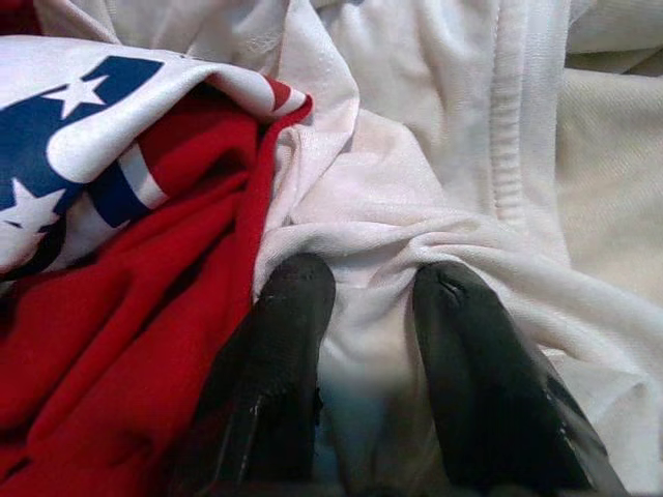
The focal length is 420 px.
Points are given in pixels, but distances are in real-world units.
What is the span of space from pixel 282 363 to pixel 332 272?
0.037 m

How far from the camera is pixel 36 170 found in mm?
80

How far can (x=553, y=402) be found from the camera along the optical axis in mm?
61

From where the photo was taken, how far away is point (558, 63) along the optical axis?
120 millimetres

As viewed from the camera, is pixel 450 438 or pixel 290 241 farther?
pixel 290 241

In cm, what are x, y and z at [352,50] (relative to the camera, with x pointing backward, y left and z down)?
(-13.3, -0.7, -6.3)

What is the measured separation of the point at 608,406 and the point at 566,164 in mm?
81

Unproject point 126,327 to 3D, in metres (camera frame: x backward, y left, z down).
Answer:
(-0.088, 0.042, 0.016)

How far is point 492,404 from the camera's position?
0.209ft

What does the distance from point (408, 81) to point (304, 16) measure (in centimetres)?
3.7

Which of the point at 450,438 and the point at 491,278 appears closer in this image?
the point at 450,438

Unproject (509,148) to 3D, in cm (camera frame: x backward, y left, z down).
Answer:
(-12.5, -5.3, -3.0)

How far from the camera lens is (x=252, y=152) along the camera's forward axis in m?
0.108

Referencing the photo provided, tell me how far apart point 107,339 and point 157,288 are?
14 mm

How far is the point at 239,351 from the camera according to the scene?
0.224 feet

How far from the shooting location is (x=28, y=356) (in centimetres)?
8.3

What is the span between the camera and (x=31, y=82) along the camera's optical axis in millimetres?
89

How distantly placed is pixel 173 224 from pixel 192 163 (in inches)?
0.58

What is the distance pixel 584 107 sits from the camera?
133 millimetres

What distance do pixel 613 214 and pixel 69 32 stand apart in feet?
0.564
